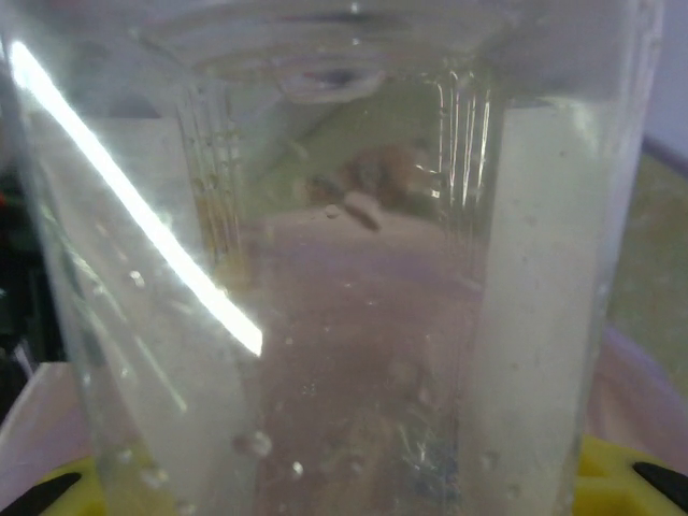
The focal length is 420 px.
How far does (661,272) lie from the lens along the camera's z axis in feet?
1.406

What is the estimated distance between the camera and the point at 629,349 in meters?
0.407

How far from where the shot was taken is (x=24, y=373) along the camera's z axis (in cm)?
50.5

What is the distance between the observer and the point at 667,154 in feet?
1.562

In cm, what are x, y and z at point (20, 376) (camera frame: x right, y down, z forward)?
(-39.8, 14.4, 50.5)

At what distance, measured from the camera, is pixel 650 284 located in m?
0.426

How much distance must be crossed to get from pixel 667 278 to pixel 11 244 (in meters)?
0.527

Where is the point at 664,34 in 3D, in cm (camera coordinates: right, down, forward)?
(31.0, -21.8, 40.4)

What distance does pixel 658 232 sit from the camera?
1.459 feet

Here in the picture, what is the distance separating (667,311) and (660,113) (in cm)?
21.9

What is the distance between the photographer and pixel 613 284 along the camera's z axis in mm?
433

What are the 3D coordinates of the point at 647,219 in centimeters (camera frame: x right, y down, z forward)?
(32.8, -4.2, 45.2)

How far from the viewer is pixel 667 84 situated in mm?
433

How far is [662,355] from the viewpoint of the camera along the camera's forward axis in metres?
0.399
